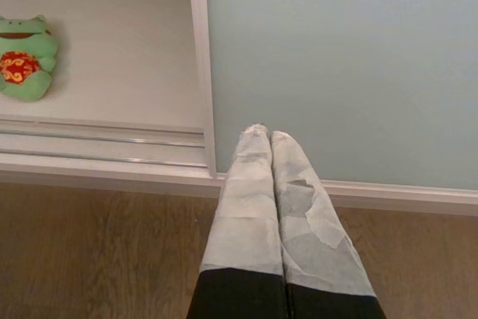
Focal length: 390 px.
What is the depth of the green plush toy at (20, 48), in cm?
75.5
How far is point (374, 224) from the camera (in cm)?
73.2
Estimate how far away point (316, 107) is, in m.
0.49
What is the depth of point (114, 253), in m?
0.69
